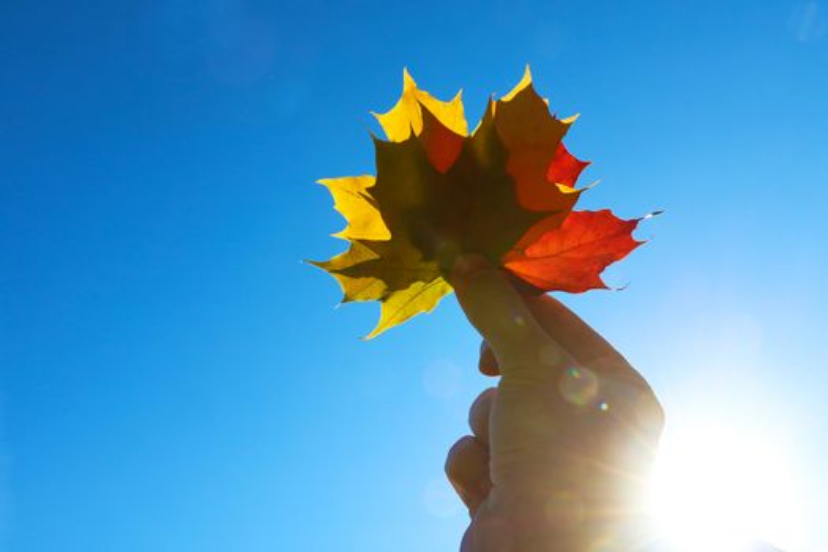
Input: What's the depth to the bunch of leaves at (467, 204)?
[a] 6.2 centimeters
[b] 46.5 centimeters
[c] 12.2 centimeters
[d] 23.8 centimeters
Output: [b] 46.5 centimeters
